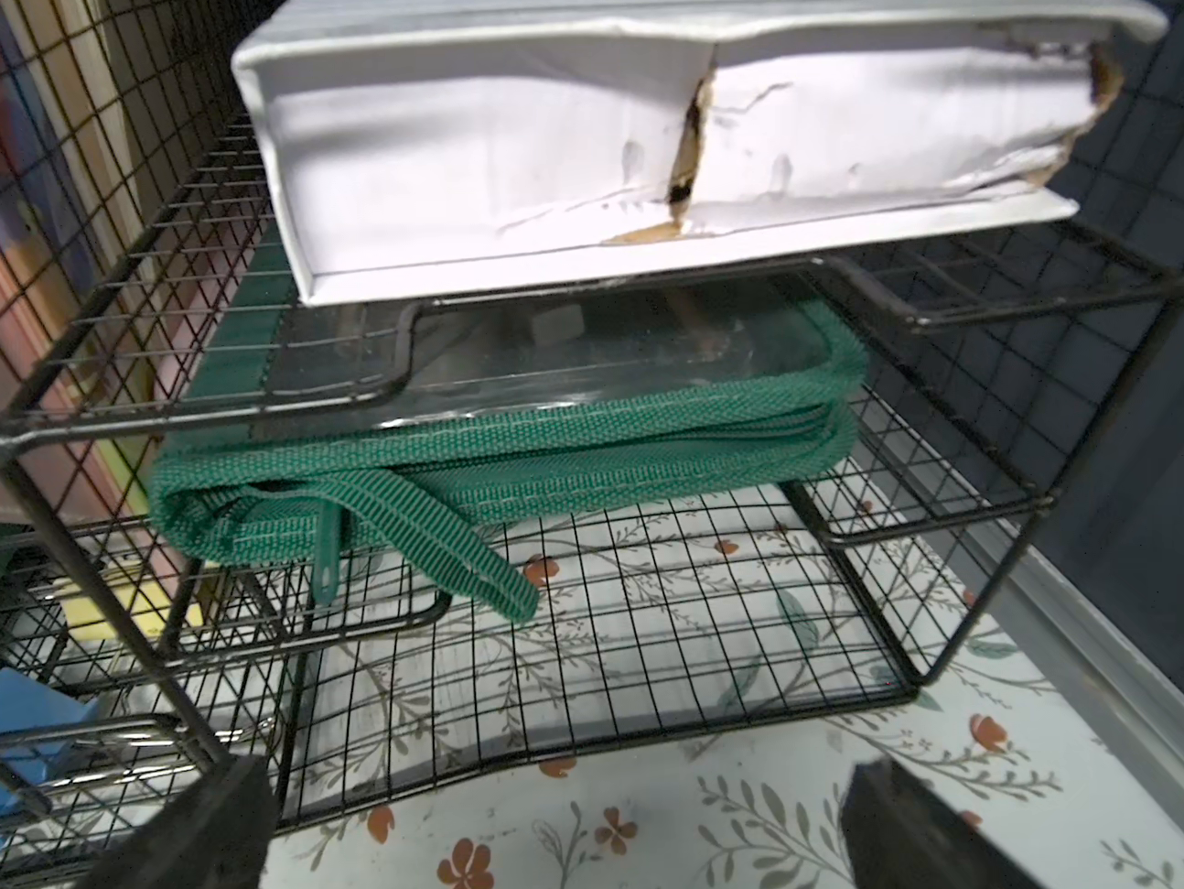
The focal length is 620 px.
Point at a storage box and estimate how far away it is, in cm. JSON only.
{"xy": [557, 101], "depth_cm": 11.4}
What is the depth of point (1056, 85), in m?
0.13
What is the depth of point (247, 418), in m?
0.10
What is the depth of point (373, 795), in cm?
19.3
